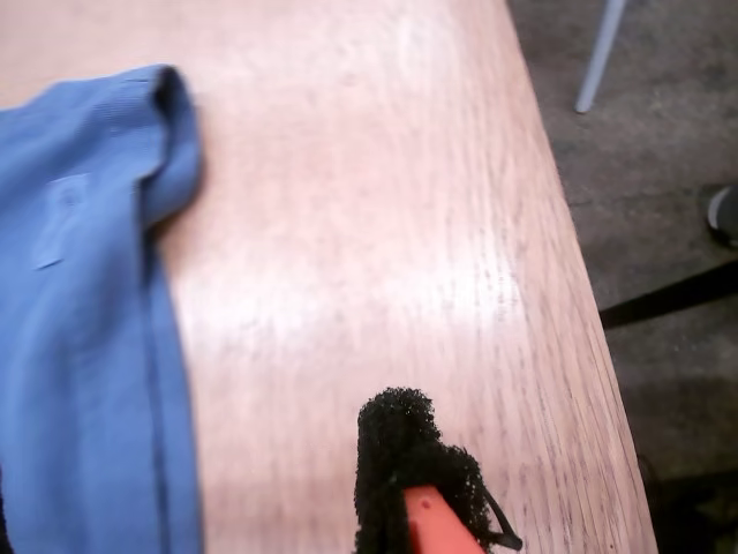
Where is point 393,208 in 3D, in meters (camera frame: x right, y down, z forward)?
(0.021, -0.025, 0.142)

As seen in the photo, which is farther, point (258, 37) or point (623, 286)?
point (623, 286)

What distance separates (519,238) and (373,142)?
6.2cm

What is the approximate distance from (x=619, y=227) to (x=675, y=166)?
0.145m

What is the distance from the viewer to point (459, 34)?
0.480 ft

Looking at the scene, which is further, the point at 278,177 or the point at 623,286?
the point at 623,286

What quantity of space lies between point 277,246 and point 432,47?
0.095 m

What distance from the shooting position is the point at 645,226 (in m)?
0.678

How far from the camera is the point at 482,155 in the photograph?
5.42 inches

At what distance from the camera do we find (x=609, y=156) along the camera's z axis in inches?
27.82

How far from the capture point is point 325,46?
0.156 meters

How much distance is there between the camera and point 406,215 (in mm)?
141

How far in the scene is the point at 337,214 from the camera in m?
0.147

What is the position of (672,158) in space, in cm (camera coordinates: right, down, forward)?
(59.3, -20.7, 68.4)

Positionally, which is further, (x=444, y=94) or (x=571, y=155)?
(x=571, y=155)

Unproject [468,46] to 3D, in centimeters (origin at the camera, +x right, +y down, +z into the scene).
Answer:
(4.9, -8.4, 14.5)

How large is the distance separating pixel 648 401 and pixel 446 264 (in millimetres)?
699

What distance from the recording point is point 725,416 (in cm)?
59.6

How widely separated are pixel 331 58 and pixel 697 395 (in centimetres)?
77.9

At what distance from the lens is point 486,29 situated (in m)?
0.145
